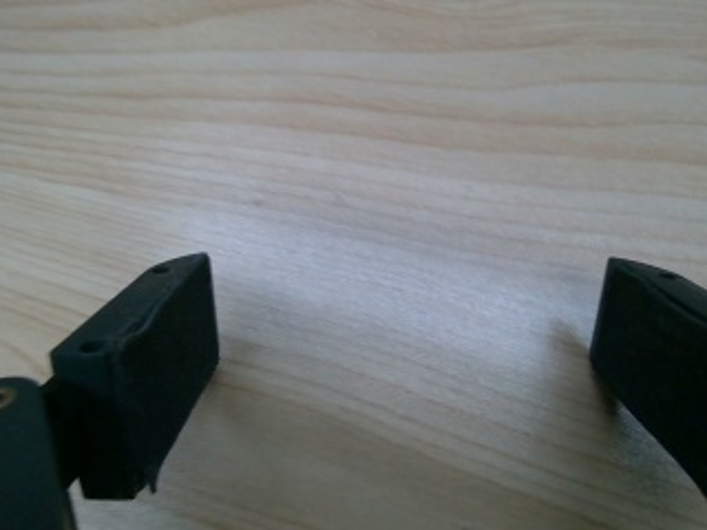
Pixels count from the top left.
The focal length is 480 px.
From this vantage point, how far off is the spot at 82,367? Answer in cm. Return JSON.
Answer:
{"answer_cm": 6.1}
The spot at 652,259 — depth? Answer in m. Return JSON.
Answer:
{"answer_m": 0.112}
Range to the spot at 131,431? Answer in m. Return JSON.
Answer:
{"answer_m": 0.065}
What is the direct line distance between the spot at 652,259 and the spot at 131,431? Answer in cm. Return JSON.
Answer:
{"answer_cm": 11.4}
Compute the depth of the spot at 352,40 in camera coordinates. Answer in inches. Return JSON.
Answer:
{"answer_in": 5.9}
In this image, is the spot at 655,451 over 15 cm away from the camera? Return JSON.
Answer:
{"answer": false}
